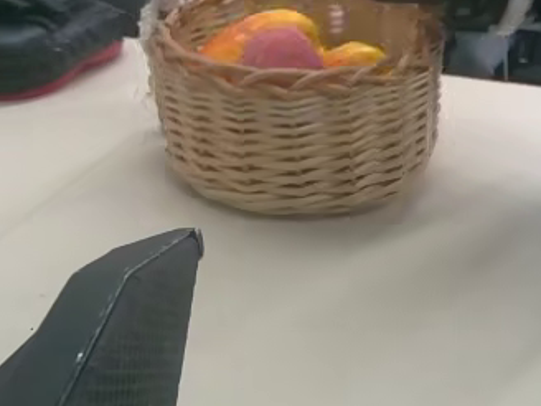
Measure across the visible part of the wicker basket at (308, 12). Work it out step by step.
Physical size: about 17.5 cm
Edges: (154, 2), (437, 22)
Size in pixels = sqrt((437 - 154)^2 + (22 - 2)^2) = 284 px
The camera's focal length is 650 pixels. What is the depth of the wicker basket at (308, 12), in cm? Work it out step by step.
Distance from the camera = focal length * physical size / size in pixels = 650 * 17.5 / 284 = 40.1 cm
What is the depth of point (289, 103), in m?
0.353
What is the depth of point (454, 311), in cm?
33.6
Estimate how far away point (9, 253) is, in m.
0.351
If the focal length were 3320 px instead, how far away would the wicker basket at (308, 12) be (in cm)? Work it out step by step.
Distance from the camera = focal length * physical size / size in pixels = 3320 * 17.5 / 284 = 204.6 cm
